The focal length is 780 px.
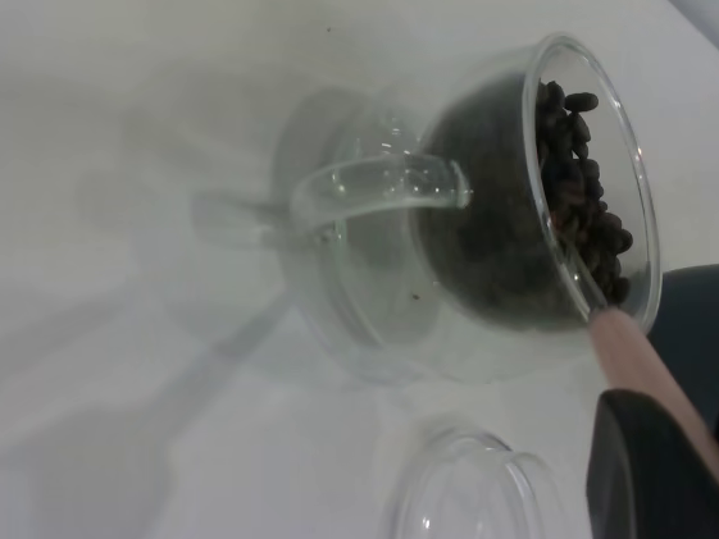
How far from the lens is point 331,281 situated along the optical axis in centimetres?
24.6

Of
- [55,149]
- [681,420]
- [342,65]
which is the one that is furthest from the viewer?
[342,65]

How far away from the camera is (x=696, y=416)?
0.112 meters

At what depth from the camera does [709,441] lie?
0.104m

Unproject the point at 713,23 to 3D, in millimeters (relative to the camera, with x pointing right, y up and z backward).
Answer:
(324, 226, -719)

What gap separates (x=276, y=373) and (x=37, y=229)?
0.250ft

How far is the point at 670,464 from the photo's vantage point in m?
0.100

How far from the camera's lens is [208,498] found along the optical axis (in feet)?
0.641

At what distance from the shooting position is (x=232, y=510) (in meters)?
0.200

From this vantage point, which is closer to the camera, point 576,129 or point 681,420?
point 681,420

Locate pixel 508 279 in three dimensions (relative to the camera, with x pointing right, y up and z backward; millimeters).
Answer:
(39, -3, -207)

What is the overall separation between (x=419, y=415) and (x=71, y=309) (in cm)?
13.2

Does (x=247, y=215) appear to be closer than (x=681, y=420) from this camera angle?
No

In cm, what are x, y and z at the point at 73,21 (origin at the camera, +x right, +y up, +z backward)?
(-6.8, 5.9, -19.1)

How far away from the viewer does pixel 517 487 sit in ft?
1.014

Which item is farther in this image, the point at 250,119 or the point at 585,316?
the point at 250,119

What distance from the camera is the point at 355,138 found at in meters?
0.273

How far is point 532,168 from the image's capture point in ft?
0.606

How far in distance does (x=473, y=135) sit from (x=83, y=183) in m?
0.096

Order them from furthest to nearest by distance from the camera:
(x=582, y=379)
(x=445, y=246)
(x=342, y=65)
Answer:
1. (x=582, y=379)
2. (x=342, y=65)
3. (x=445, y=246)

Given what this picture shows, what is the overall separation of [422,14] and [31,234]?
20.8 centimetres

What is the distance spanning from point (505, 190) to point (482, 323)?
0.054 meters

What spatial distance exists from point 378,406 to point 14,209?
0.420ft
